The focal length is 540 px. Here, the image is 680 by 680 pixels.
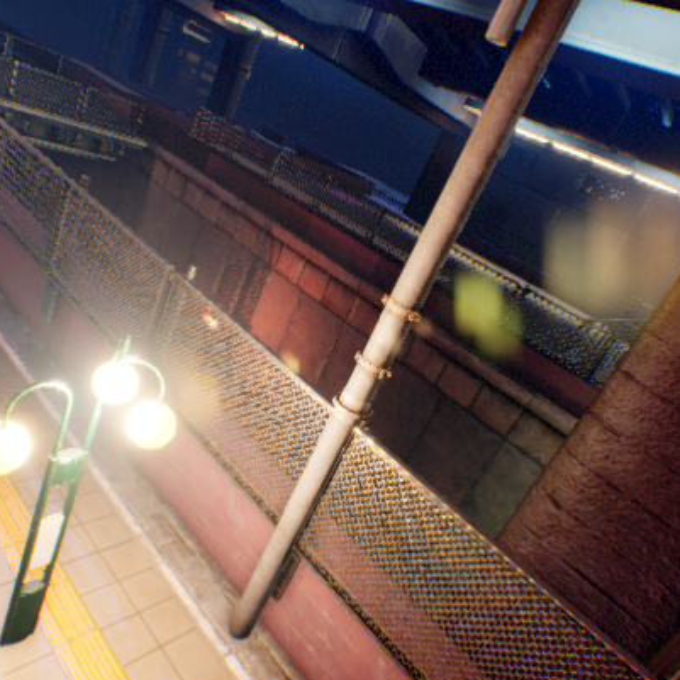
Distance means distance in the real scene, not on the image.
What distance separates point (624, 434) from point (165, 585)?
4037 mm

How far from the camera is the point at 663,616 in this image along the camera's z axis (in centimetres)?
415

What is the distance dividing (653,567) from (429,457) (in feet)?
37.7

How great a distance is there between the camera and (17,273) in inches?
293

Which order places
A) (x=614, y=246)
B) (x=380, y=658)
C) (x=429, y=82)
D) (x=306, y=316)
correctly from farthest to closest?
(x=614, y=246) > (x=429, y=82) > (x=306, y=316) > (x=380, y=658)

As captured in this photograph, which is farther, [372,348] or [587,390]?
[587,390]

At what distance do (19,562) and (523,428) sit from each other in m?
12.0

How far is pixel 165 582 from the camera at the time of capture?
469 centimetres

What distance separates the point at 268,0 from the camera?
21742mm

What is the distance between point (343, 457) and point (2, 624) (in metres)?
2.73

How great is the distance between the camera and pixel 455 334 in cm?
1517

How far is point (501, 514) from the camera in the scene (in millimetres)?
14311

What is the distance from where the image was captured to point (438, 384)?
50.2 ft

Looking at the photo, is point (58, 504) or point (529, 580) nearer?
point (529, 580)

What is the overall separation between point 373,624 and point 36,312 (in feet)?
19.4

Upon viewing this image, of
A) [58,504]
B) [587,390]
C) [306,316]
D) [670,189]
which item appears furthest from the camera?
[670,189]

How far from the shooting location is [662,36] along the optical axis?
12.4 meters

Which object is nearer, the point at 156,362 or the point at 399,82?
the point at 156,362

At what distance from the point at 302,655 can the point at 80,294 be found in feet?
15.6

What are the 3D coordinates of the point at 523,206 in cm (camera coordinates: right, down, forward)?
(1545, -1124, 4644)

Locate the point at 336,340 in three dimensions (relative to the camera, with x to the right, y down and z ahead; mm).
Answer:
(-123, 32, 17458)

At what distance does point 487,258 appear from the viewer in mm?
37366

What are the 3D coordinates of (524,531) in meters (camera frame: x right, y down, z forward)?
(1.65, 1.72, 4.83)
